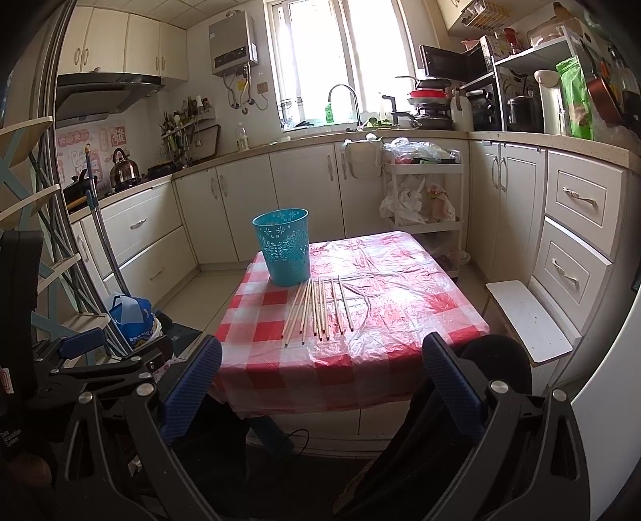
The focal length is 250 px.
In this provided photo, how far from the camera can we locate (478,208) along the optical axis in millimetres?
1093

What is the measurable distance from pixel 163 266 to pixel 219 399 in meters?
1.352

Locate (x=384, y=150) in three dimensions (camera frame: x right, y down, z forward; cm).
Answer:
(29.6, -56.4, 105.5)

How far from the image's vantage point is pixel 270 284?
615 millimetres

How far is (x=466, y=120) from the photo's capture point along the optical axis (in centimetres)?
107.3

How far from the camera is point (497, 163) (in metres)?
0.823

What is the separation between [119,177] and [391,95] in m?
2.060

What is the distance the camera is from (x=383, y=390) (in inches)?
14.79

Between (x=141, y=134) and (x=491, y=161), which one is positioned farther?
(x=141, y=134)

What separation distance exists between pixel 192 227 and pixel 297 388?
162.3cm

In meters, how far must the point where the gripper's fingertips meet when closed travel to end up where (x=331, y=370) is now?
0.264

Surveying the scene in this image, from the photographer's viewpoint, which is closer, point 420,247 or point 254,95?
point 420,247

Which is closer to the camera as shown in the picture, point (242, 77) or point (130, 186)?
point (130, 186)

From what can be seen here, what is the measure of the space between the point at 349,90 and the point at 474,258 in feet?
4.978

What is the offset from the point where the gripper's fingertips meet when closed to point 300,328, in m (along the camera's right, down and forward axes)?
(-0.042, 0.073, 0.322)

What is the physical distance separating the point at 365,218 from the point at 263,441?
1.226m

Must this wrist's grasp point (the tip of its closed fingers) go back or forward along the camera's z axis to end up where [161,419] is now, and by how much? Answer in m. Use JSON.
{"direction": "back", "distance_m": 0.070}

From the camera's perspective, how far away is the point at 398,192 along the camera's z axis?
3.524 feet

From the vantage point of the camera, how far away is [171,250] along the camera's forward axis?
4.858 ft

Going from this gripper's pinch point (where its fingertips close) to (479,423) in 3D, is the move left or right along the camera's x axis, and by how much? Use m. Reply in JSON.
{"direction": "right", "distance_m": 0.053}

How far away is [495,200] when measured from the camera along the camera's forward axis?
90.4cm

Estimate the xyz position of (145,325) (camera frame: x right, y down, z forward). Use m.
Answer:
(-0.653, 0.209, 0.724)

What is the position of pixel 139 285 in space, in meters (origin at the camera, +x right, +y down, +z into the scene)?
(-1.097, 0.097, 1.183)

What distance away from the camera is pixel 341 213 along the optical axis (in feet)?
4.647

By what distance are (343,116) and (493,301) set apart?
1661mm

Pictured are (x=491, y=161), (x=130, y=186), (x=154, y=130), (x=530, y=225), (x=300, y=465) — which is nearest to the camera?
(x=300, y=465)

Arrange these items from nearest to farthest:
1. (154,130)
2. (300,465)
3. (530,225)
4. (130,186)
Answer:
1. (300,465)
2. (530,225)
3. (130,186)
4. (154,130)
